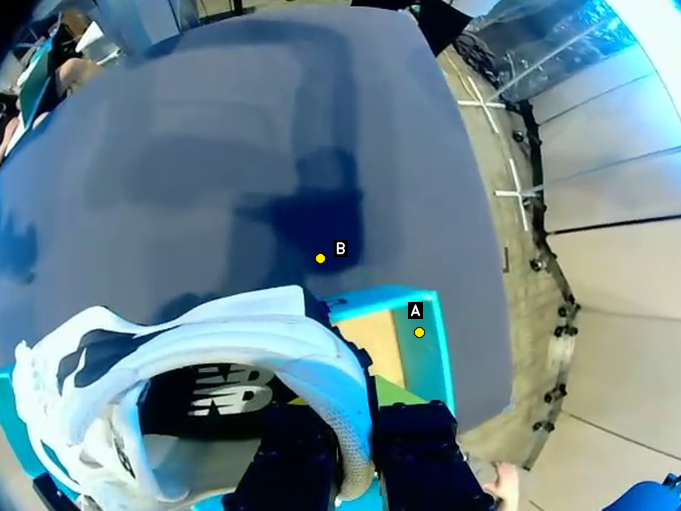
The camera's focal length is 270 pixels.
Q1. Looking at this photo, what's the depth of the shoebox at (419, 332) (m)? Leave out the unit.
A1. 0.303

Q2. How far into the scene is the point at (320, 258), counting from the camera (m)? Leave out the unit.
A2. 0.384

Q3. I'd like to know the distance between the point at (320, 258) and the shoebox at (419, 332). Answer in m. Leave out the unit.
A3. 0.172

